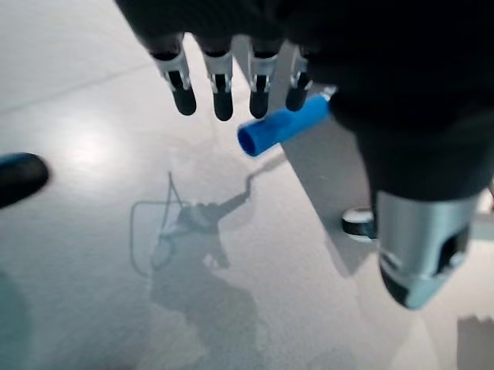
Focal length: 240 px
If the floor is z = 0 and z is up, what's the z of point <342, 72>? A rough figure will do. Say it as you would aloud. four hundred twenty-five millimetres
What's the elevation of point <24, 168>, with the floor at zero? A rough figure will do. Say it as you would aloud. twenty-four millimetres
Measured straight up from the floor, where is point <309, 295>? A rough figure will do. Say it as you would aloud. zero millimetres
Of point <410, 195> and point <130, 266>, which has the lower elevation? point <130, 266>
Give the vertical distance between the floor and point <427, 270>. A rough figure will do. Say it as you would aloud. three hundred eighty-two millimetres
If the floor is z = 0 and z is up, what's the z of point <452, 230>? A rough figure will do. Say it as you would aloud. four hundred two millimetres
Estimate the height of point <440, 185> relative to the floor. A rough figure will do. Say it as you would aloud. four hundred thirteen millimetres
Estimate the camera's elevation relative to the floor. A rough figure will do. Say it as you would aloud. four hundred seventy-one millimetres
